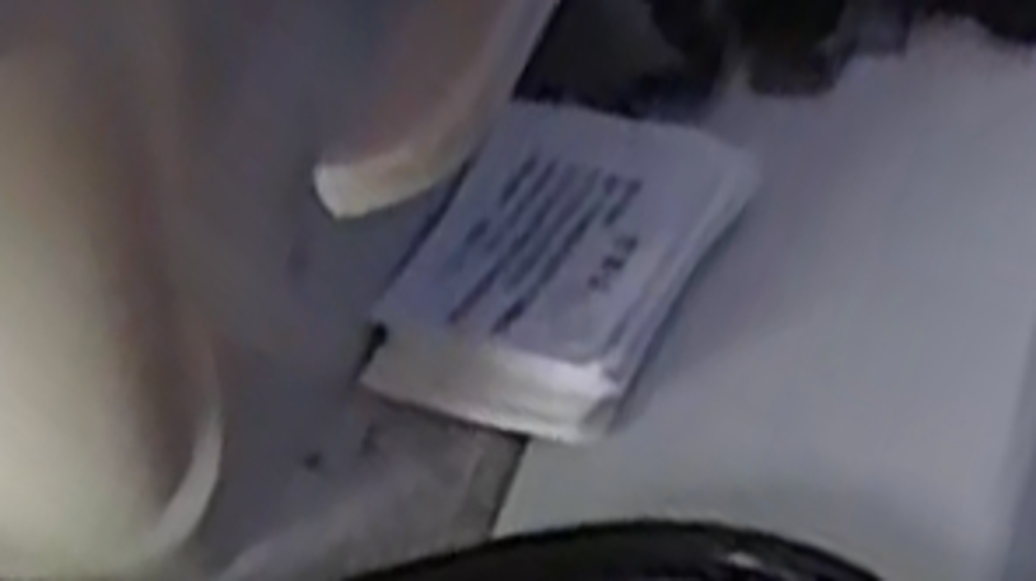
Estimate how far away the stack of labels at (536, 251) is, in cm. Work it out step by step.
Opposite edges: (648, 120), (464, 422)
Physical size ≈ 6.3 cm
Size in the image = √((648 - 464)² + (422 - 120)²) = 354 px
Focal length ≈ 2330 px
Depth = focal length · physical size / size in the image = 2330 · 6.3 / 354 = 41.5 cm
